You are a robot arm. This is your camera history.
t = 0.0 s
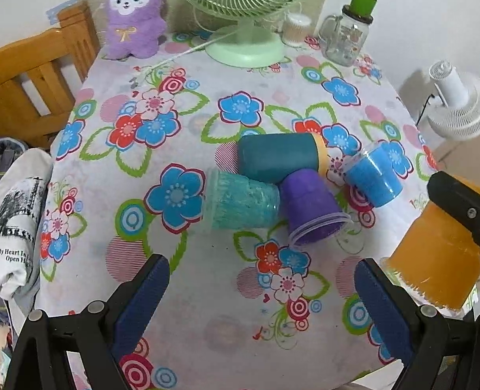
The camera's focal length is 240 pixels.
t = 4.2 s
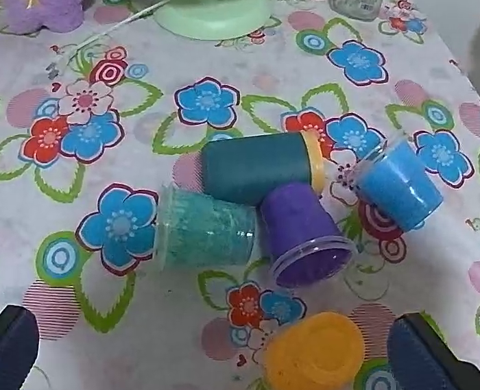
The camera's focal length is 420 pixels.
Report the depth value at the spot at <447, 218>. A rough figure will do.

42 cm.

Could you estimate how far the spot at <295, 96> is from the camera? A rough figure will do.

50 cm.

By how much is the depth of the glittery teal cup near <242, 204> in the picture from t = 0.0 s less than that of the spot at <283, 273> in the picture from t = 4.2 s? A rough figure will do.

10 cm.

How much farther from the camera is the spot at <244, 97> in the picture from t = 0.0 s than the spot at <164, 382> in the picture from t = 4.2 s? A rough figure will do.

7 cm.

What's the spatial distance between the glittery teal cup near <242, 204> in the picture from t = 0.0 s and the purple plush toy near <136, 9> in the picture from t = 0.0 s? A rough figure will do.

43 cm.

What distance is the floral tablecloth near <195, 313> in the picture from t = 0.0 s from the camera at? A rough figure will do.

25 cm.

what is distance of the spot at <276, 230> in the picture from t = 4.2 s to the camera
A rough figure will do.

35 cm.

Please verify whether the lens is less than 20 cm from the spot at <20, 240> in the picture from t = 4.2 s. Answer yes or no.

No.

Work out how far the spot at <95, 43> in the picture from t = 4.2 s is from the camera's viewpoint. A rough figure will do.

53 cm.

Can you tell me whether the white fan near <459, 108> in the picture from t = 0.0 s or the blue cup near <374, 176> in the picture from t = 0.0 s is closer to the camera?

The blue cup.

